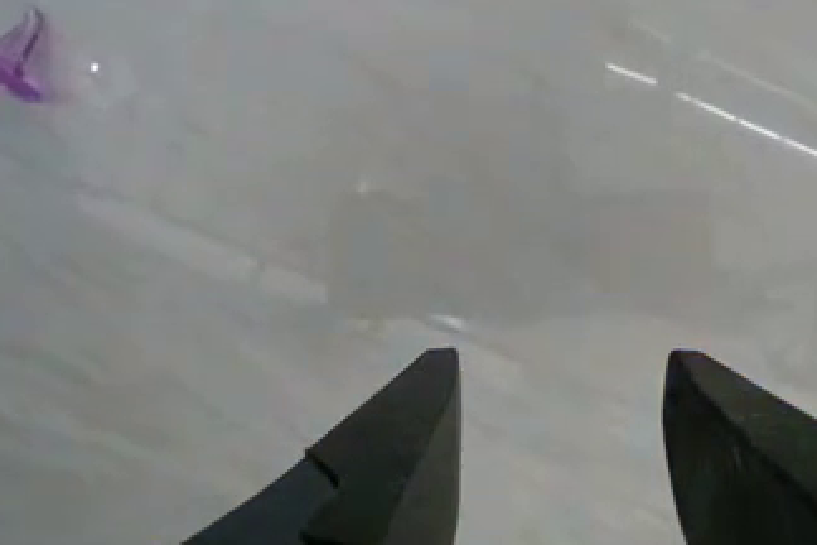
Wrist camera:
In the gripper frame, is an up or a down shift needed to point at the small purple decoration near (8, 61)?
up

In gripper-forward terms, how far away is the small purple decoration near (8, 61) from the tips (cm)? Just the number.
11.8

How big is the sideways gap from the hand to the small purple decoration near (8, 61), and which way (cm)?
13.8 left

